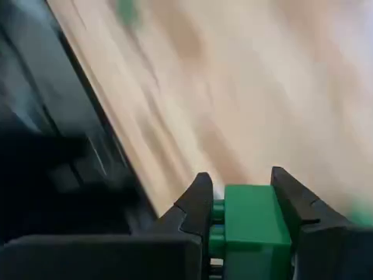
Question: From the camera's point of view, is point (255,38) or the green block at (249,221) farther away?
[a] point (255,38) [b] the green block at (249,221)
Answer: [a]

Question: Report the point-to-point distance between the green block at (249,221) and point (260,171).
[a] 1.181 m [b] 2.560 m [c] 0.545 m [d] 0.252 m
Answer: [d]

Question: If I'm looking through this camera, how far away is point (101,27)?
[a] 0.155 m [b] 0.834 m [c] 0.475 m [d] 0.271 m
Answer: [c]

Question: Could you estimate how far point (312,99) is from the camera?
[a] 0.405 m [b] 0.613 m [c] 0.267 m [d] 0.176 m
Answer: [c]

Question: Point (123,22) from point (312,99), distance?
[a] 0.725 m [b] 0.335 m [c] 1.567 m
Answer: [b]

